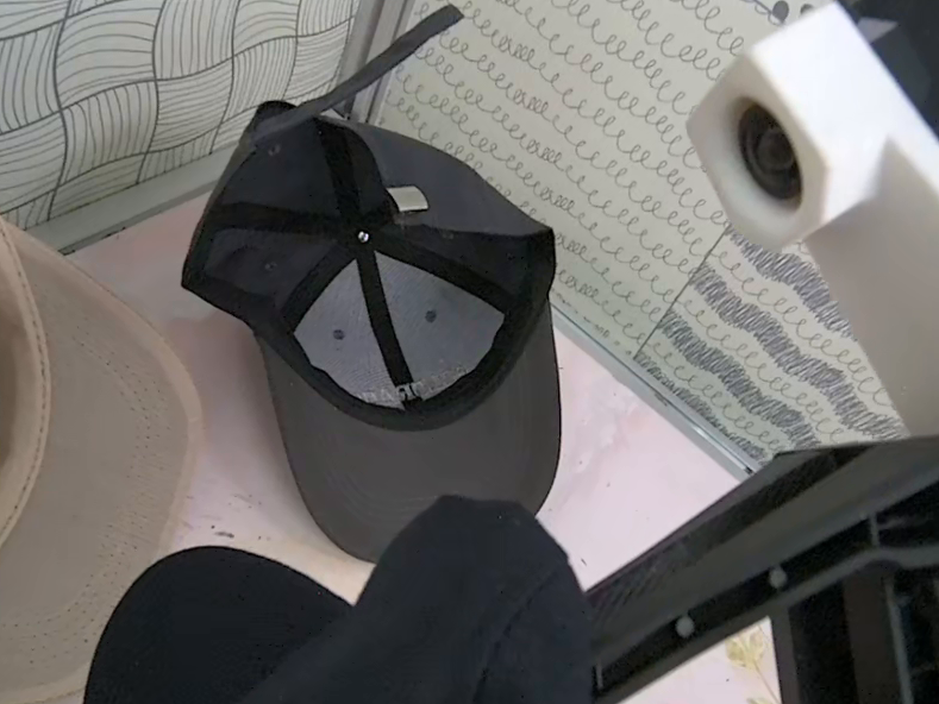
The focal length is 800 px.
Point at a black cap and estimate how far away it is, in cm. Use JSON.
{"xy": [381, 269], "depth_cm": 56.8}
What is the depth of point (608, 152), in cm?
67.3
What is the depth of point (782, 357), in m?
0.69
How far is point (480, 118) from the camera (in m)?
0.71
